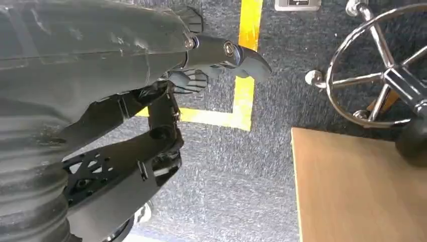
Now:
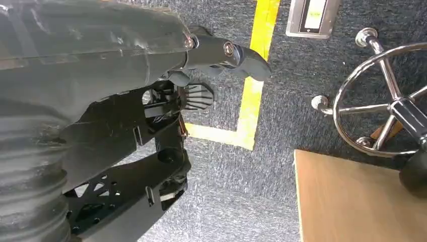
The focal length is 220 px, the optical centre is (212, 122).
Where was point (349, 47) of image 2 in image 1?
[340, 18]
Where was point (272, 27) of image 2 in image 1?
[261, 3]
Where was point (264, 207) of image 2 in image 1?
[266, 188]
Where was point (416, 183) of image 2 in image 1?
[412, 150]
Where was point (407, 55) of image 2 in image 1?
[400, 22]
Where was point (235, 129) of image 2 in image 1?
[231, 111]
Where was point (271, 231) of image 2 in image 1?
[274, 211]
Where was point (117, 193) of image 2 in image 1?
[110, 168]
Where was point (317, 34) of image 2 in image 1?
[307, 6]
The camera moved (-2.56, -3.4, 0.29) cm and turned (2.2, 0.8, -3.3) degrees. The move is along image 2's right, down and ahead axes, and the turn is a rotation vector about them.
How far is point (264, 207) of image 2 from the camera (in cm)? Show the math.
Match in image 1: (266, 188)
Lens distortion: small
Without the rotation = (266, 188) rotated by (-2.2, -0.8, 3.3) degrees = (259, 200)
Parallax in y = 200 − 207 = -7 px, too small to triangulate
Estimated depth ≈ 104.2 cm
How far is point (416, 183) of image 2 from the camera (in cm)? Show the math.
Match in image 1: (412, 150)
Lens distortion: small
Without the rotation = (412, 150) rotated by (-2.2, -0.8, 3.3) degrees = (406, 170)
Parallax in y = 170 − 183 = -13 px
Pixels from centre = 170 − 122 = 48 px
Depth = (focal length × move down − pixels from centre × move ahead) / parallax = (220 × (-3.4) − 48 × 0.29) / (-13) = (-748 − 13.92) / (-13) = -761.92 / (-13) = 58.6 cm
